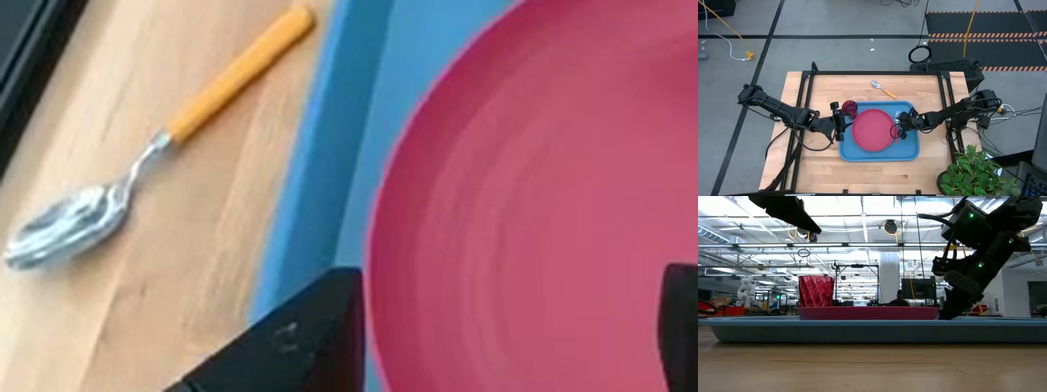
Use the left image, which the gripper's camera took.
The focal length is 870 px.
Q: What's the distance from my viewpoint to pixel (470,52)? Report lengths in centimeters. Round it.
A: 35 cm.
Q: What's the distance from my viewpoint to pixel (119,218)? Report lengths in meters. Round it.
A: 0.44 m.
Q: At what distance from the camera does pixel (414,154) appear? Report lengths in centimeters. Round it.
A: 34 cm.
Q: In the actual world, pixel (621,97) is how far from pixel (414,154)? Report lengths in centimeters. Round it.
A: 8 cm.
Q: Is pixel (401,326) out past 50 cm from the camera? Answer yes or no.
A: No.
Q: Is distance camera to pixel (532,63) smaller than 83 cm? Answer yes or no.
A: Yes.
